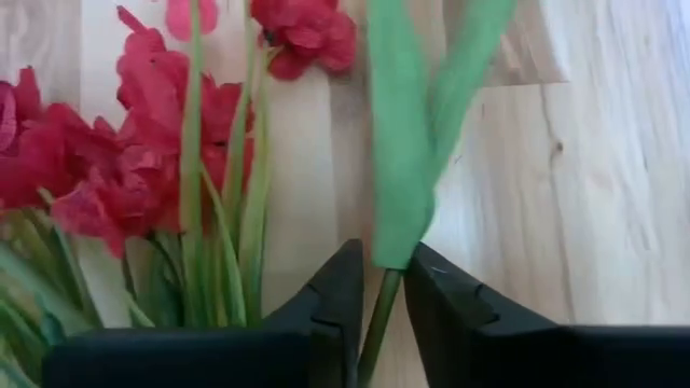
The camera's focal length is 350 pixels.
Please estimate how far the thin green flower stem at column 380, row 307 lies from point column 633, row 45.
13.4 centimetres
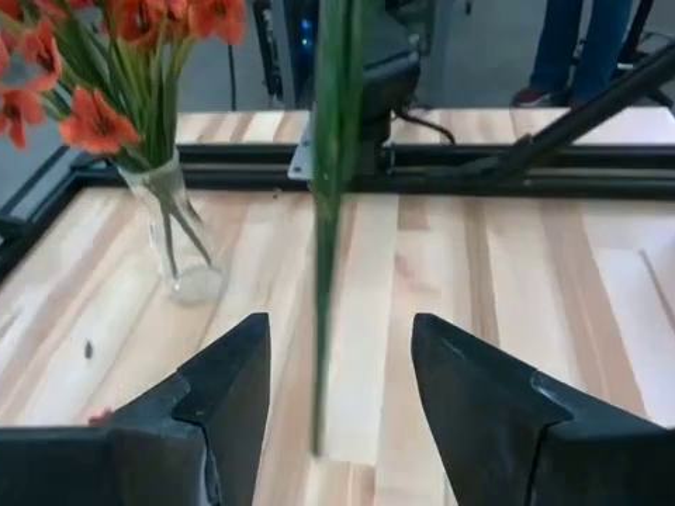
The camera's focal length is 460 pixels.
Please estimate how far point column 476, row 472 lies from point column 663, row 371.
34.5 centimetres
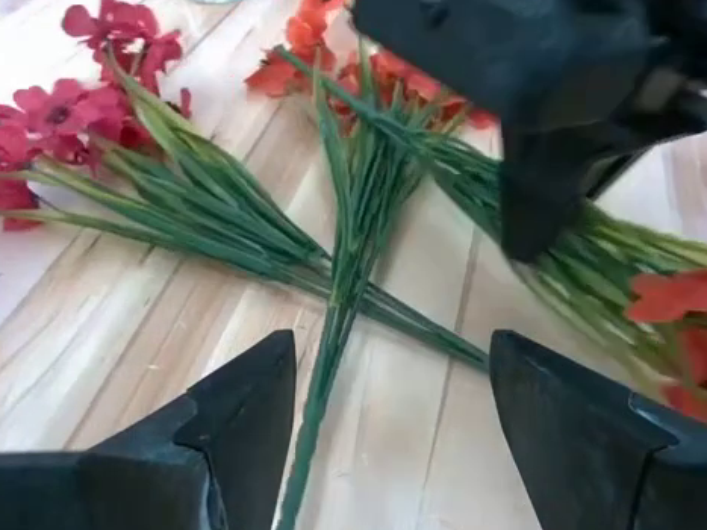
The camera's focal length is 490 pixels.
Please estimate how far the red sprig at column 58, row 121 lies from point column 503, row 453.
22.6 centimetres
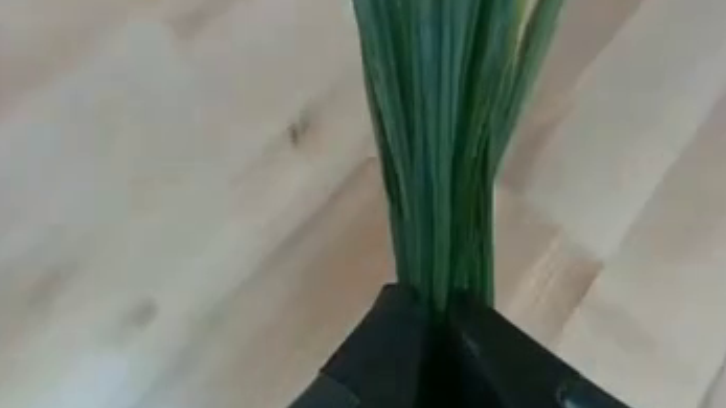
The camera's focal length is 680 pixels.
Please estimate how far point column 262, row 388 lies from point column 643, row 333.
11.1 centimetres
